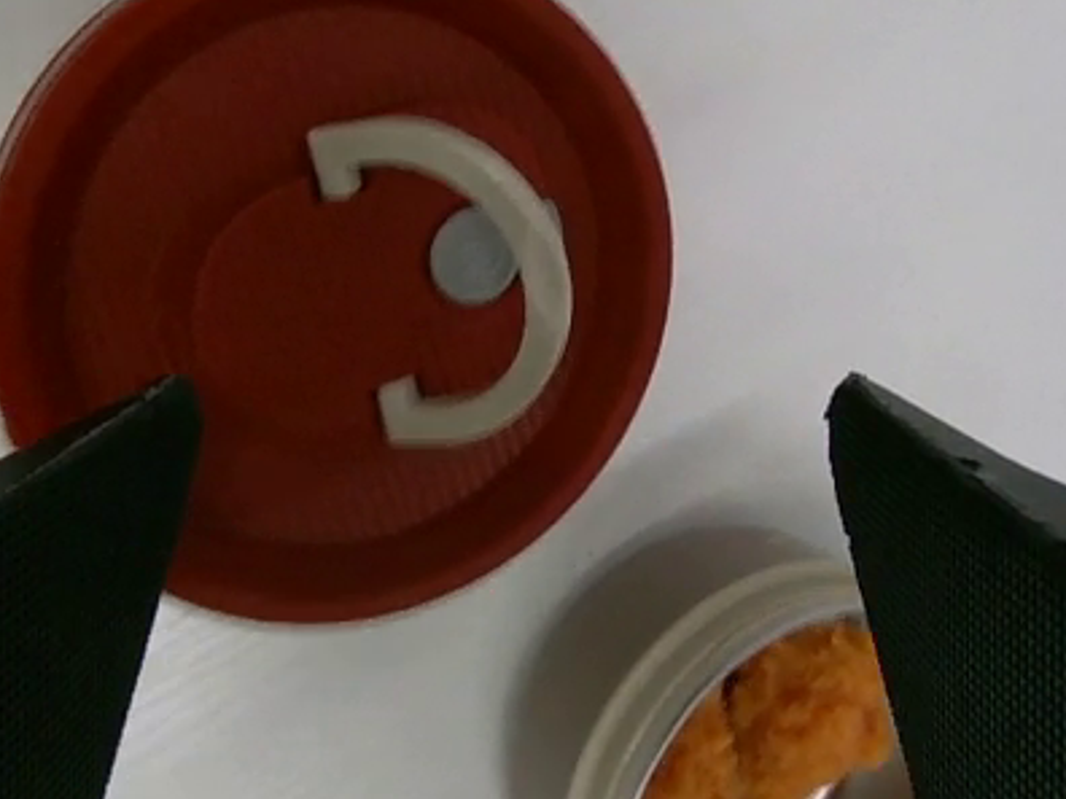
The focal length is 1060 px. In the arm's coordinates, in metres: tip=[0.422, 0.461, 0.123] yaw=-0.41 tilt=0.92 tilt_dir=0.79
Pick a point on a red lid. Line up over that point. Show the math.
Red lid: at (205, 211)
Going straight down, the gripper lands at: (428, 366)
Gap right in the image ≈ -0.037 m
Gap up in the image ≈ 0.027 m
Image right, in the arm's axes = (cos(yaw), sin(yaw)) = (cos(-0.41), sin(-0.41)) = (0.917, -0.399)
Image up, in the arm's axes = (-sin(yaw), cos(yaw)) = (0.399, 0.917)
Move = gap right × image right + gap up × image up = -0.037 × (0.917, -0.399) + 0.027 × (0.399, 0.917) = (-0.023, 0.040) m
Goal = tip + move = (0.422, 0.461) + (-0.023, 0.040) = (0.399, 0.501) m
Length of the move = √((-0.023)² + 0.040²) = 0.046 m
Lined up before the move (within 0.02 m)? 0.046 ≥ 0.02, so no
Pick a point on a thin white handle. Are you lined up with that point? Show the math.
Thin white handle: at (429, 149)
Going straight down, the gripper lands at: (428, 366)
Gap right in the image ≈ -0.006 m
Gap up in the image ≈ 0.036 m
Image right, in the arm's axes = (cos(yaw), sin(yaw)) = (cos(-0.41), sin(-0.41)) = (0.917, -0.399)
Image up, in the arm's axes = (-sin(yaw), cos(yaw)) = (0.399, 0.917)
Move = gap right × image right + gap up × image up = -0.006 × (0.917, -0.399) + 0.036 × (0.399, 0.917) = (0.009, 0.035) m
Goal = tip + move = (0.422, 0.461) + (0.009, 0.035) = (0.431, 0.496) m
Length of the move = √(0.009² + 0.035²) = 0.036 m
Lined up (within 0.02 m)? 0.036 ≥ 0.02, so no
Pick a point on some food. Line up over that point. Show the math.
Food: at (798, 716)
Going straight down, the gripper lands at: (428, 366)
Gap right in the image ≈ 0.105 m
Gap up in the image ≈ -0.095 m
Image right, in the arm's axes = (cos(yaw), sin(yaw)) = (cos(-0.41), sin(-0.41)) = (0.917, -0.399)
Image up, in the arm's axes = (-sin(yaw), cos(yaw)) = (0.399, 0.917)
Move = gap right × image right + gap up × image up = 0.105 × (0.917, -0.399) + (-0.095) × (0.399, 0.917) = (0.058, -0.129) m
Goal = tip + move = (0.422, 0.461) + (0.058, -0.129) = (0.480, 0.332) m
Length of the move = √(0.058² + (-0.129)²) = 0.141 m
Lined up before the move (within 0.02 m)? 0.141 ≥ 0.02, so no
